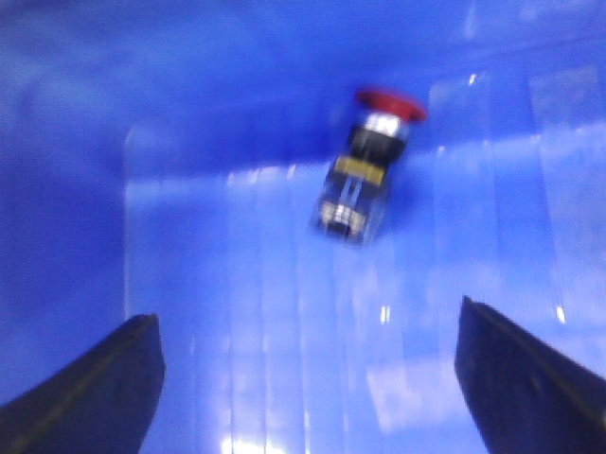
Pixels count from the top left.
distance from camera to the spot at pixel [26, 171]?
I'd say 235 millimeters.
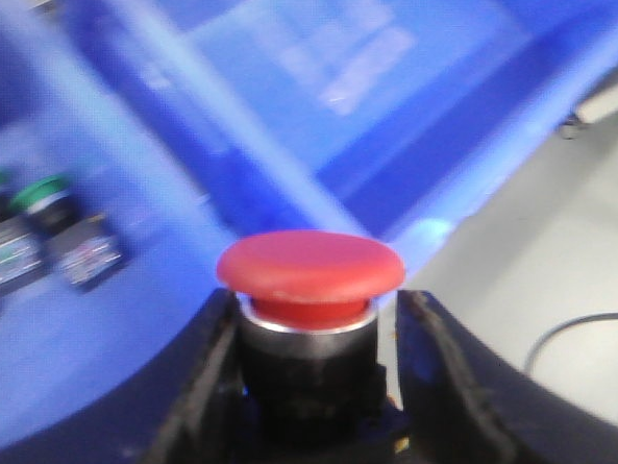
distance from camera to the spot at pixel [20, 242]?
I'd say 340 millimeters.
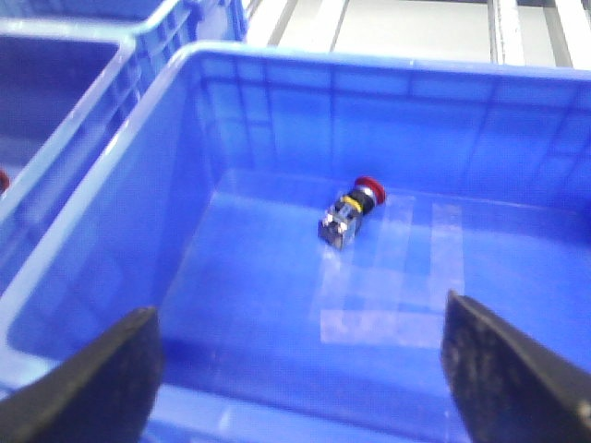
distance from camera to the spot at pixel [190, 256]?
I'd say 467 millimeters.
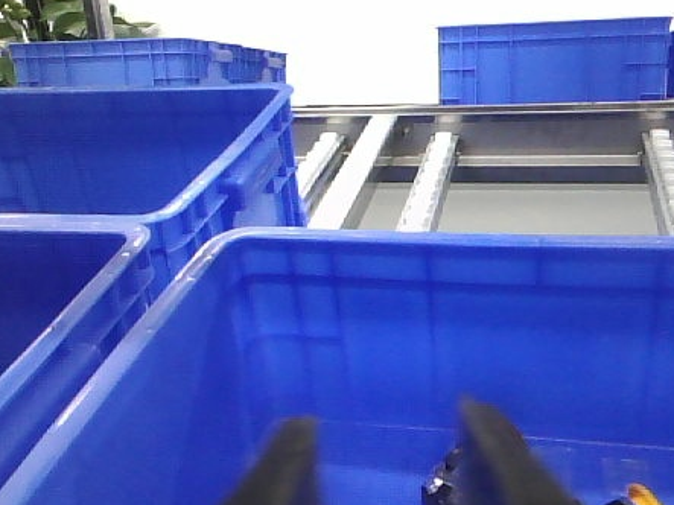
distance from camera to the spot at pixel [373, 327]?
I'd say 509 millimeters.
